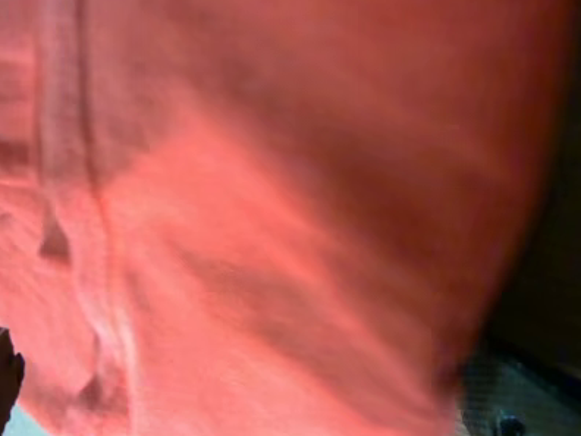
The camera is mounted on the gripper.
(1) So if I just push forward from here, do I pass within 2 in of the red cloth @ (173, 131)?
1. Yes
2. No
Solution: 1. Yes
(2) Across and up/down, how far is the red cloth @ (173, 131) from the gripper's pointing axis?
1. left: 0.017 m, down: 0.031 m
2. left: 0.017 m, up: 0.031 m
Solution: 2. left: 0.017 m, up: 0.031 m
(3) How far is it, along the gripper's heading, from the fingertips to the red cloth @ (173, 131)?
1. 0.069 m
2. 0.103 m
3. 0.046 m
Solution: 3. 0.046 m
